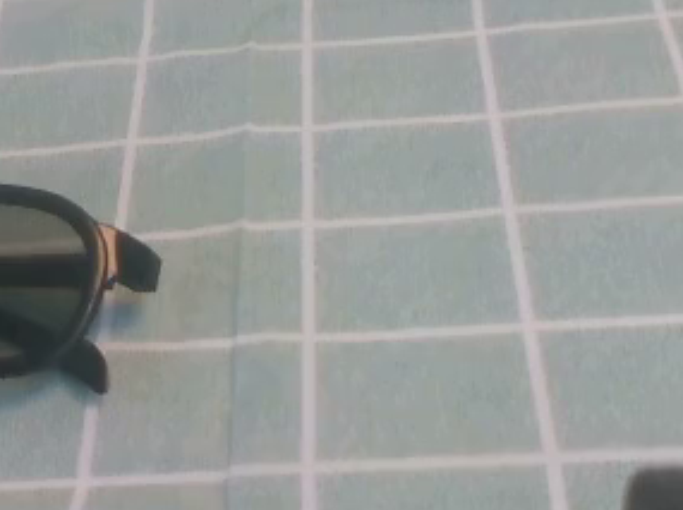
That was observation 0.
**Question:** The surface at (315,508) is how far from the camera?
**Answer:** It's 31 cm away.

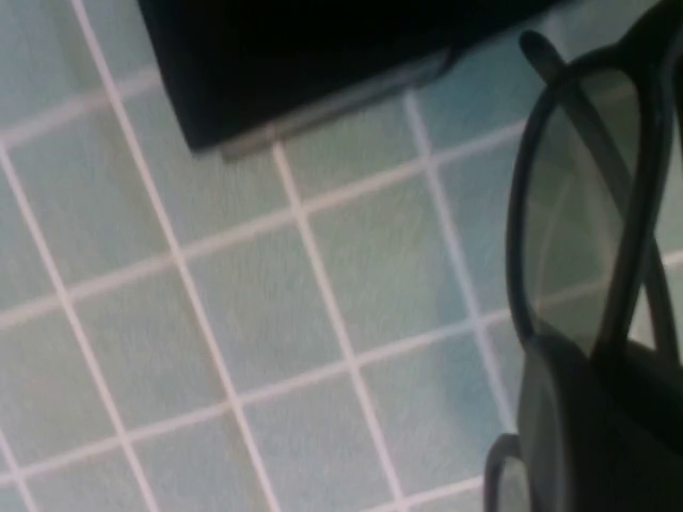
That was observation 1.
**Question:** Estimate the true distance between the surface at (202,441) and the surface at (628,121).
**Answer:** ~17 cm

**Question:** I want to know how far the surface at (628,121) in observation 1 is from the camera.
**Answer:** Close to 19 cm.

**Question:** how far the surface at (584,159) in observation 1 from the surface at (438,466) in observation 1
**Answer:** Roughly 11 cm in a straight line.

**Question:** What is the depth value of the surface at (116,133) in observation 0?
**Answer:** 43 cm from the camera.

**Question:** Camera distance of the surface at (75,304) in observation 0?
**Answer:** Looks like 35 cm.

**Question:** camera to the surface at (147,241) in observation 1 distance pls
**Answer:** Depth: 22 cm.

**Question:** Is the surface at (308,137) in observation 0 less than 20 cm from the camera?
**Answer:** no

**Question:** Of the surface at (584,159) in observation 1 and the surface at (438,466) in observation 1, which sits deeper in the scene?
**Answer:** The surface at (438,466) in observation 1 lies farther out.

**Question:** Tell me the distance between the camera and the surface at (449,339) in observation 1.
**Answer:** 22 cm.

